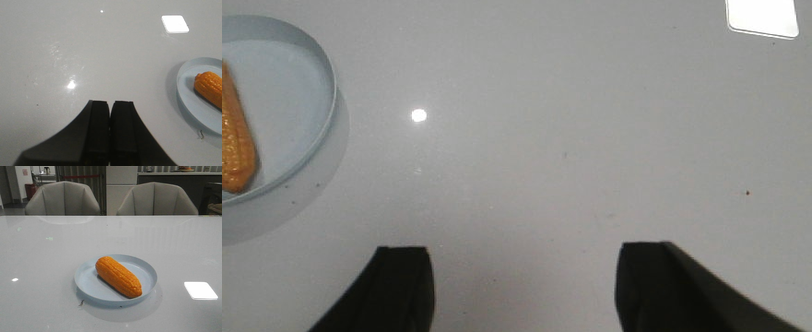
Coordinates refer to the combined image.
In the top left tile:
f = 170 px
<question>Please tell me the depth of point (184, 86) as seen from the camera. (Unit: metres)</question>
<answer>0.375 meters.</answer>
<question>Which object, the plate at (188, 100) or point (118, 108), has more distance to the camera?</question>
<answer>The plate at (188, 100).</answer>
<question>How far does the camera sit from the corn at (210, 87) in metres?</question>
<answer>0.341 meters.</answer>
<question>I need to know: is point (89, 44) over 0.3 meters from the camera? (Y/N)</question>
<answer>Y.</answer>
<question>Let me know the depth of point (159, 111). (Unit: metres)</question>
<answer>0.340 meters.</answer>
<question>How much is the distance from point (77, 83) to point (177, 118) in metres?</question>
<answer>0.212 meters.</answer>
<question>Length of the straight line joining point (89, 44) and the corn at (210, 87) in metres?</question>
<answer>0.281 meters.</answer>
